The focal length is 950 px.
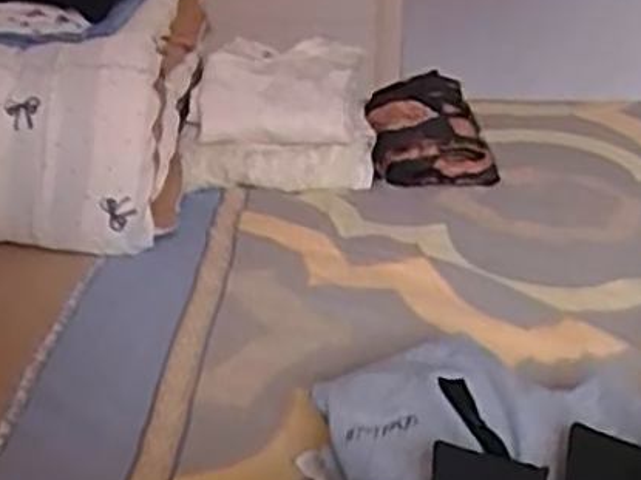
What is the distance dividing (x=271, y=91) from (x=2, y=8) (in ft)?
1.128

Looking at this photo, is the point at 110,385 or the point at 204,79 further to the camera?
the point at 204,79

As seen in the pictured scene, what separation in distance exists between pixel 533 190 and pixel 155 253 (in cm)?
48.4

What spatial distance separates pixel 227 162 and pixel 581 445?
0.676 meters

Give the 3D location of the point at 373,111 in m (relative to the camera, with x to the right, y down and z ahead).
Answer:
(0.073, -0.180, 1.326)

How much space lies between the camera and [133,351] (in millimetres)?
894

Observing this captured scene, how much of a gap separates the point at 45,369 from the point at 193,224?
0.322 m

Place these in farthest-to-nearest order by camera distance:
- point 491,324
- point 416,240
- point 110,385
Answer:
point 416,240 > point 491,324 > point 110,385

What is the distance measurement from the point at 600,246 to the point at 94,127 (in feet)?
1.837

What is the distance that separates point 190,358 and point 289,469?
0.616ft

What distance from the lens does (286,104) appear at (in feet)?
3.960

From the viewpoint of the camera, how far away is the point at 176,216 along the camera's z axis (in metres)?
1.105

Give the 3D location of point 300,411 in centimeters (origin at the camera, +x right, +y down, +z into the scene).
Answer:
(-1.7, 14.0, 78.4)

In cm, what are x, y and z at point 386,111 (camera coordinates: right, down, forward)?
(9.3, -17.9, 132.5)

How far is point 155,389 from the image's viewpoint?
2.734 feet

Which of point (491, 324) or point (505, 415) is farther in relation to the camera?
point (491, 324)

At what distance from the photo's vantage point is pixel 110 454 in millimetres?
734

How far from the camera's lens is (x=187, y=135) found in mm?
1210

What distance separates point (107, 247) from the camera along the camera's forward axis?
1.056 meters

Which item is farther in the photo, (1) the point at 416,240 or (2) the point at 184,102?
(2) the point at 184,102

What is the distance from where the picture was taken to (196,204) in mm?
1166

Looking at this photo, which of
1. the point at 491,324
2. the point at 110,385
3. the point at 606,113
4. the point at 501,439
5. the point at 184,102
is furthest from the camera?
the point at 606,113

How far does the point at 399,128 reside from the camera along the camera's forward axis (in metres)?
1.275
